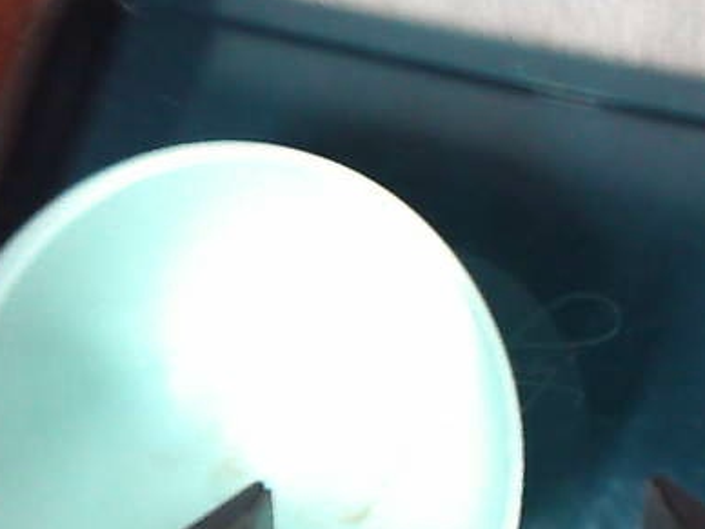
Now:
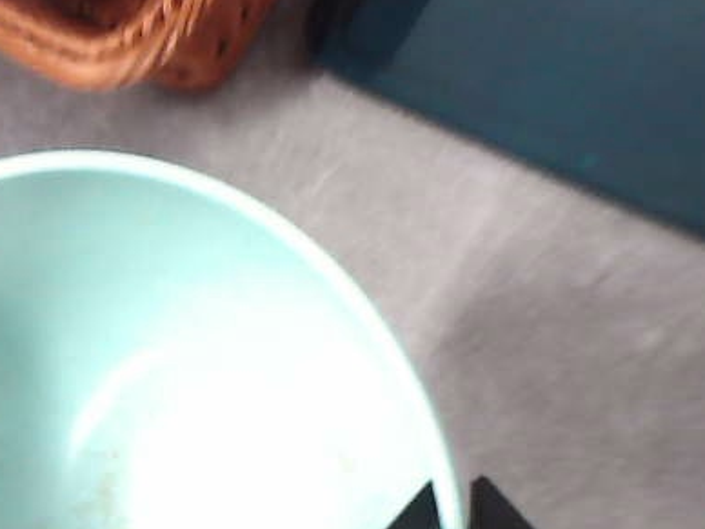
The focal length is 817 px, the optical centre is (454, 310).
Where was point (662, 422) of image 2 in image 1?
out of view
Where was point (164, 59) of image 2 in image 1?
out of view
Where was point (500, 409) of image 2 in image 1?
out of view
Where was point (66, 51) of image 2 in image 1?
out of view
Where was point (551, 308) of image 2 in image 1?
out of view
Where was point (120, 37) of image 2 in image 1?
out of view
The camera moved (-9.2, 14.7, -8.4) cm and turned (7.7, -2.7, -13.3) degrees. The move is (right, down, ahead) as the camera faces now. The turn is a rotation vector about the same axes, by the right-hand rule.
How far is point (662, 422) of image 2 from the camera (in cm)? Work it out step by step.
Same point in image 1: out of view, so can't triangulate
Depth by eye ≈ 25.1 cm
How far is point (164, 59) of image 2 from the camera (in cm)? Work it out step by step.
Same point in image 1: out of view, so can't triangulate
Depth by eye ≈ 26.4 cm
